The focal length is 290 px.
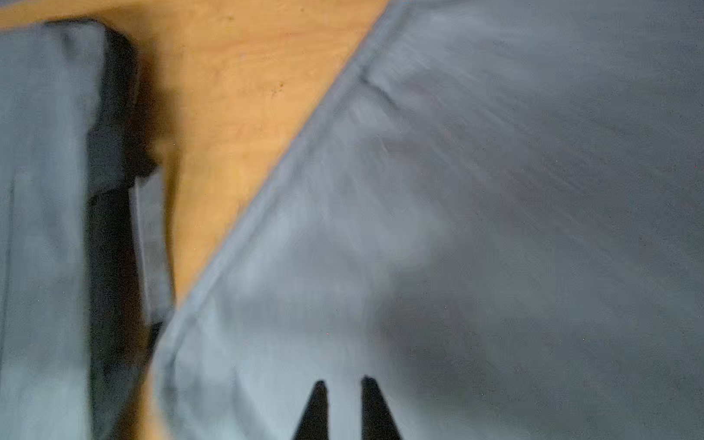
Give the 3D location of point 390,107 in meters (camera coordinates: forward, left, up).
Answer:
(0.161, -0.020, 0.056)

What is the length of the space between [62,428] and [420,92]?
292mm

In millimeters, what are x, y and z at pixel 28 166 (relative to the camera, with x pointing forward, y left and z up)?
(196, 235, 36)

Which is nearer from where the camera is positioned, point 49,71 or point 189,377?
point 189,377

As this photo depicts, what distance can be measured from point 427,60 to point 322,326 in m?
0.136

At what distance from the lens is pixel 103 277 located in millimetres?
182

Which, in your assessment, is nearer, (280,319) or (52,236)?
(280,319)

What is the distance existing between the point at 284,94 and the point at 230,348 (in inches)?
6.30

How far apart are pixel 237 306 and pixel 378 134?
0.107 meters

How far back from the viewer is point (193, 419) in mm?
123

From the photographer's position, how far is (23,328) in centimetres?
18.1

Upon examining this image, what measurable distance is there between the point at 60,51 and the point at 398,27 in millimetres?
251

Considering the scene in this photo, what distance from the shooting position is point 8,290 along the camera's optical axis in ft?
0.610

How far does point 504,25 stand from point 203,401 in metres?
0.217

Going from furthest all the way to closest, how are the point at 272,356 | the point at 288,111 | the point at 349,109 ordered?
the point at 288,111, the point at 349,109, the point at 272,356

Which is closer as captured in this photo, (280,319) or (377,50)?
(280,319)

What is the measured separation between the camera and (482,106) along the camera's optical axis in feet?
0.475

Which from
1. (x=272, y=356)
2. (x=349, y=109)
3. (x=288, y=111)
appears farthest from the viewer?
(x=288, y=111)

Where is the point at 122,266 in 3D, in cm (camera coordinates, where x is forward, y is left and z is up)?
(18.9, 15.9, -3.0)

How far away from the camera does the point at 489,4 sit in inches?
6.08

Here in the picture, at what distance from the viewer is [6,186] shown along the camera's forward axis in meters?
0.197

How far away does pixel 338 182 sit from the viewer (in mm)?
160

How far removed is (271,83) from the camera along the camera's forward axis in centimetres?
21.2
